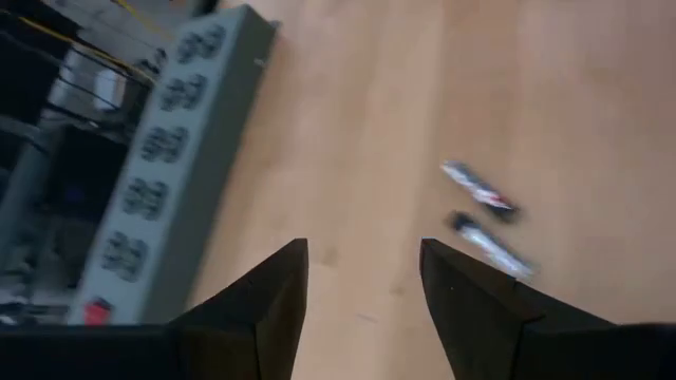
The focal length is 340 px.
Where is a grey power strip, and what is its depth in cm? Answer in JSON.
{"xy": [149, 246], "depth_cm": 26.8}
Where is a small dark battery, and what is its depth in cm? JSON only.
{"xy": [487, 195], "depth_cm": 16.8}
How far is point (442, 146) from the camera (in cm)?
19.8
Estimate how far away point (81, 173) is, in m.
1.96
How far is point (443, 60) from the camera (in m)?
0.21
